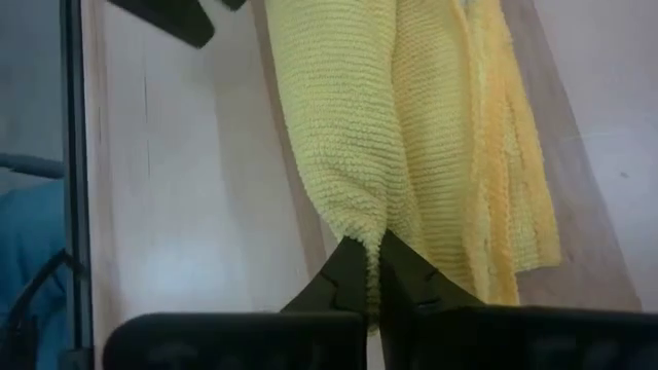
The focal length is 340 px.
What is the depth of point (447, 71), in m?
0.113
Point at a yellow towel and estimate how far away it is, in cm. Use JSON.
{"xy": [409, 122], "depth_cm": 11.6}
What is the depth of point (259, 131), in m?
0.144
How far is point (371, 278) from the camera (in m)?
0.087
